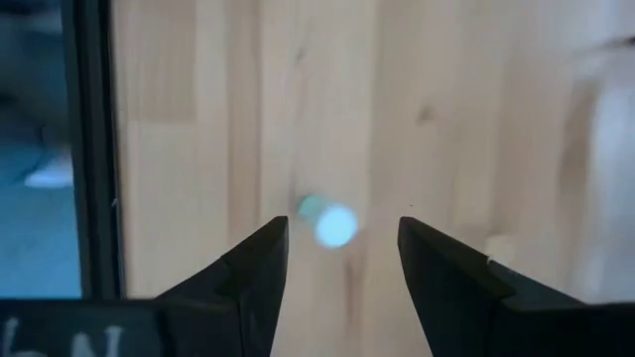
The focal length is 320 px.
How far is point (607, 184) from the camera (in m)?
0.38
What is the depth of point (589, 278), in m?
0.39
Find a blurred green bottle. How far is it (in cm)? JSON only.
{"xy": [327, 223], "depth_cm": 20.8}
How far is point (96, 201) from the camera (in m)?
0.22
